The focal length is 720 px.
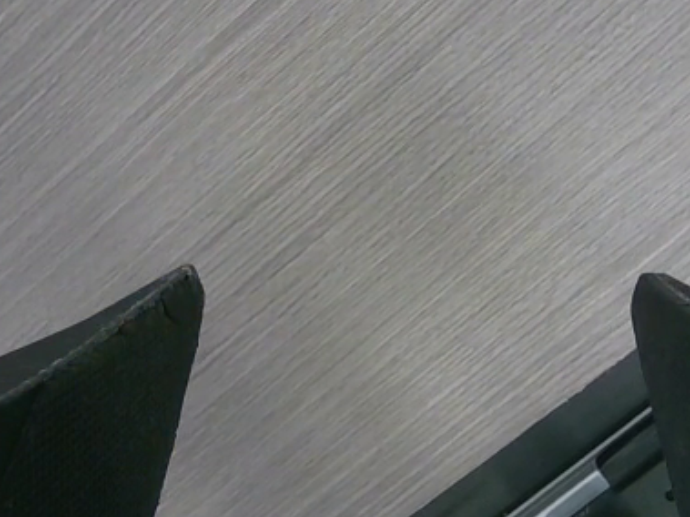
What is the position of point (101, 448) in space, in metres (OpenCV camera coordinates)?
(-0.034, 0.027, 0.109)

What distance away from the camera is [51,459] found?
0.10 m

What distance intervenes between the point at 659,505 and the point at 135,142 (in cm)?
29.6

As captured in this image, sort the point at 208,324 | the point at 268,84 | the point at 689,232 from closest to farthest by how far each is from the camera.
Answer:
the point at 689,232
the point at 268,84
the point at 208,324

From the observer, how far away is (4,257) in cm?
37.3

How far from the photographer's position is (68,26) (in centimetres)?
34.7

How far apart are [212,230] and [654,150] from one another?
0.678ft

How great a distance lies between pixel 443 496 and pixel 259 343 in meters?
0.11

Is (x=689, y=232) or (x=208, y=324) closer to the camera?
(x=689, y=232)

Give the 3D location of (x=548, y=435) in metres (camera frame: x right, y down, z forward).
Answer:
(0.096, 0.083, 0.333)

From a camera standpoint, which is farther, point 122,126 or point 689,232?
point 122,126

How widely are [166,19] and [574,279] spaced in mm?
223

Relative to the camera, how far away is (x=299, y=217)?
33.8cm

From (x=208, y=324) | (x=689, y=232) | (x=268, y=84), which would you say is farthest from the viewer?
(x=208, y=324)

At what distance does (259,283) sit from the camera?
0.35 metres

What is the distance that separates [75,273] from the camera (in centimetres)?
36.7

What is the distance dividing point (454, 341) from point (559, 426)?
64 mm

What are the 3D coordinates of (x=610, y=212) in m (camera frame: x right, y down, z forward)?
(0.118, -0.020, 0.307)

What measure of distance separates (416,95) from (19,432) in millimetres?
256

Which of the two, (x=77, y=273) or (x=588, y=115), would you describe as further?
(x=77, y=273)

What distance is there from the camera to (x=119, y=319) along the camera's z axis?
0.385 feet

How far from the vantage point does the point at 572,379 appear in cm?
32.3

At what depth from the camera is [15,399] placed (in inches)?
3.47
